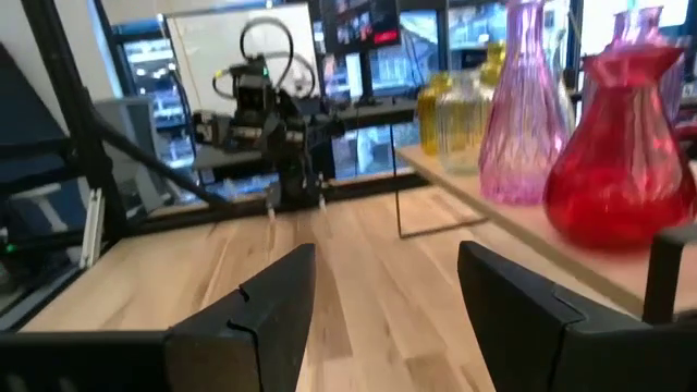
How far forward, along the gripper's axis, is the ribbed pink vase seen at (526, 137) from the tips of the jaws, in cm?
Roughly 15.5 cm
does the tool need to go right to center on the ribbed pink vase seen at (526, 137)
Yes
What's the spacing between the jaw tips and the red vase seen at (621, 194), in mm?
Roughly 141 mm
